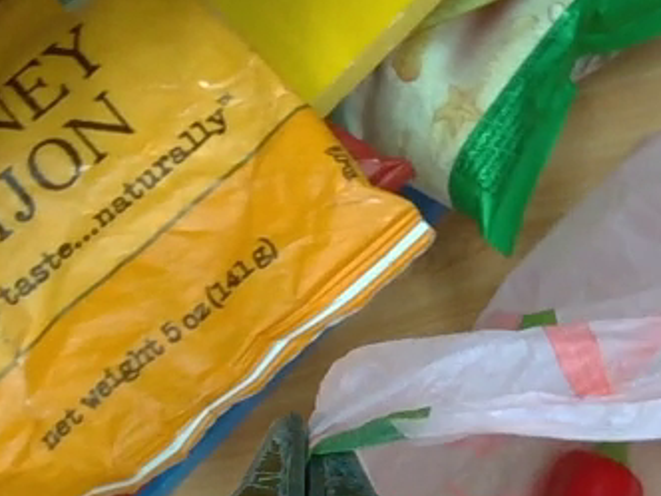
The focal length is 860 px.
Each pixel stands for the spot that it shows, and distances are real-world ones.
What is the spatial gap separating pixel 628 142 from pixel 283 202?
0.239 meters

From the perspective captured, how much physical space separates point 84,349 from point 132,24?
105 mm

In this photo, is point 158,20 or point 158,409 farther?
point 158,20

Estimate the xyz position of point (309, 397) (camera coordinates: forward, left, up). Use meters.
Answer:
(0.421, 0.011, -0.074)

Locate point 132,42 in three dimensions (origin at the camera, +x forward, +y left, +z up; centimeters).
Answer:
(27.8, 6.3, 6.4)

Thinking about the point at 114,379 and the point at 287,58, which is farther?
the point at 287,58

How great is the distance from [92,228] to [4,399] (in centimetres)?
5.9

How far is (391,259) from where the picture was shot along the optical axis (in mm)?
253

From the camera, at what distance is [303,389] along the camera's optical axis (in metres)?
0.423

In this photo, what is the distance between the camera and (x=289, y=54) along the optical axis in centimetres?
32.7

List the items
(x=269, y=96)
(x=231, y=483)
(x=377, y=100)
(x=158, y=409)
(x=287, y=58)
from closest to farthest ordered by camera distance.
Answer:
(x=158, y=409)
(x=269, y=96)
(x=287, y=58)
(x=377, y=100)
(x=231, y=483)

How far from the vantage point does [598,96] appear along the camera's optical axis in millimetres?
447

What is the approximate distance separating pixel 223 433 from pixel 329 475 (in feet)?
1.044

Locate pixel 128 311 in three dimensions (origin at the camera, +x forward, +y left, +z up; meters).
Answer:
(0.257, 0.061, -0.019)

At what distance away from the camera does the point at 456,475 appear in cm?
36.5

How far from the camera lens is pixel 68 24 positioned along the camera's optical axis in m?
0.283

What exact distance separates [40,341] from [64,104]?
7.5 centimetres

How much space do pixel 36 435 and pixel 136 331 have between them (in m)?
0.043

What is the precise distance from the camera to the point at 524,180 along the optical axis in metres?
0.352

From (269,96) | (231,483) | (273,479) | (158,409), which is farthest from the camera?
(231,483)

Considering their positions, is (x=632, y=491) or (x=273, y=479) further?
(x=632, y=491)

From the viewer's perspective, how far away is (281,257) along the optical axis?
253mm

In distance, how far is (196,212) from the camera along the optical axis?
0.867 feet
